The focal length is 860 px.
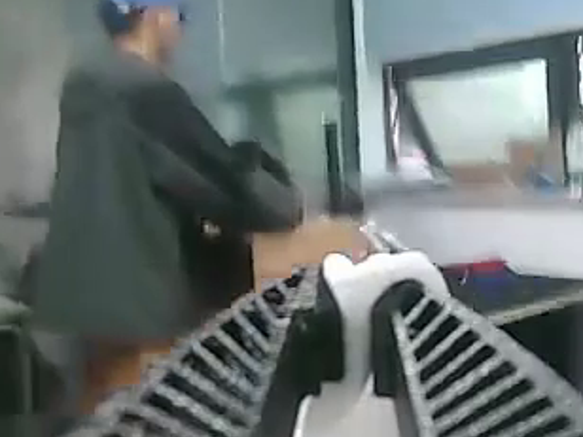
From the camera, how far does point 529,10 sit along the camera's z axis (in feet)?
7.732

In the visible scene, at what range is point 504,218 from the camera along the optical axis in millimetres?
2578

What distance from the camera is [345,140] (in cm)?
303.5

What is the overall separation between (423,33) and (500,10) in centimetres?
32.9

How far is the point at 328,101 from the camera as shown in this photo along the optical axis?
9.898 ft

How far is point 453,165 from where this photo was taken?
107.77 inches

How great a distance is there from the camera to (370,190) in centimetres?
305.9

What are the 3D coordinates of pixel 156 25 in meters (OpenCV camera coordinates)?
(-0.299, -0.428, 1.924)

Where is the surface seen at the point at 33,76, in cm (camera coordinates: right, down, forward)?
(-75.8, -42.4, 263.4)

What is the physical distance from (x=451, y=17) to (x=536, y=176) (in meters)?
0.569

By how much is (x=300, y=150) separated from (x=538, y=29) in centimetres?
97.9

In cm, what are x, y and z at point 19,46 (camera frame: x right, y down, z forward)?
(-79.5, -51.2, 262.6)

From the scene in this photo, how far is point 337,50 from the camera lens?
3019 mm

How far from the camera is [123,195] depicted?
1.737 meters

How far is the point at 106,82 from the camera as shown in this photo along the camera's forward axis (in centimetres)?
172.7
